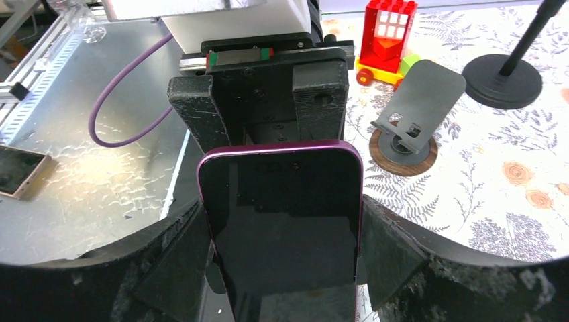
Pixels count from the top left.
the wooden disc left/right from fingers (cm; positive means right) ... 16
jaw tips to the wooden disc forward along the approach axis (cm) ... 17
